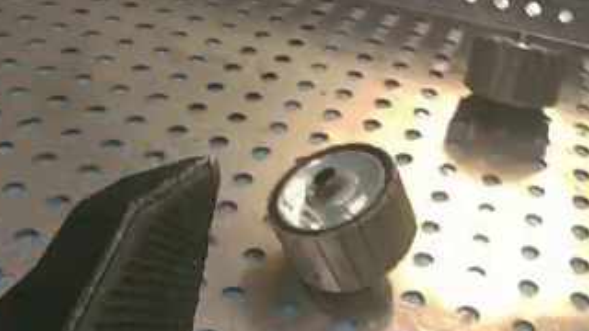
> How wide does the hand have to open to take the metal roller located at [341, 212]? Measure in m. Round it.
0.03 m or so.
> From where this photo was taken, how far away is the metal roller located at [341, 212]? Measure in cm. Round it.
Depth: 18 cm.
